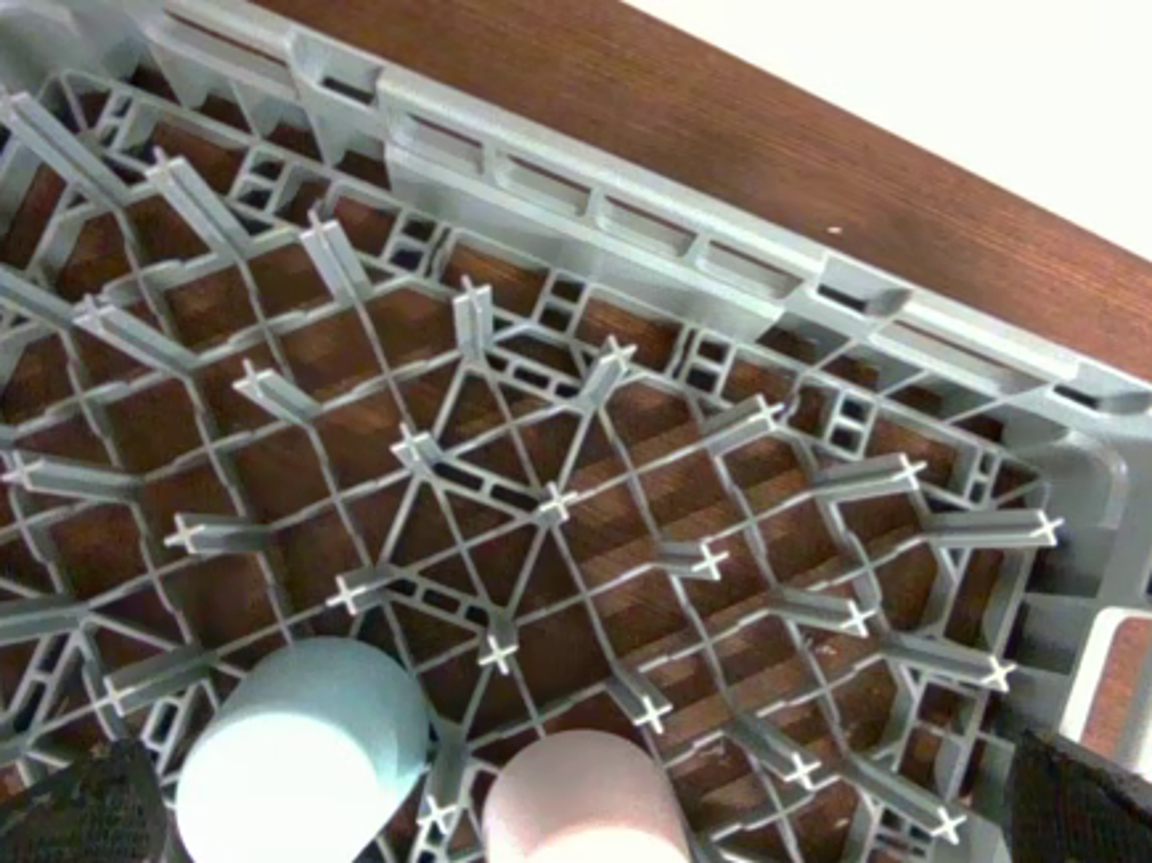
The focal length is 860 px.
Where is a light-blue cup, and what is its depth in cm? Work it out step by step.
Location: (308, 755)
Edge pixels: (223, 705), (377, 831)
Size in pixels = √((377 − 223)² + (831 − 705)²) = 199 px
Actual size ≈ 5.9 cm
Distance from the camera = focal length × actual size ÷ size in pixels = 860 × 5.9 ÷ 199 = 25.5 cm
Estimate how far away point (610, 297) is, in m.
0.369
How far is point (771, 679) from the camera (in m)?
0.368
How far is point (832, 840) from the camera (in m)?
0.366
